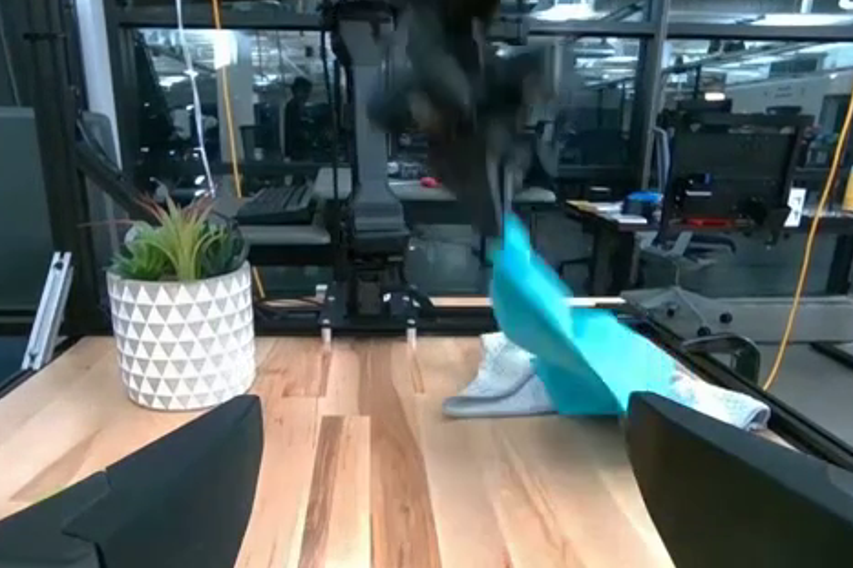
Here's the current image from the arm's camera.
Measured against the claw, the teal towel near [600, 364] lies right.
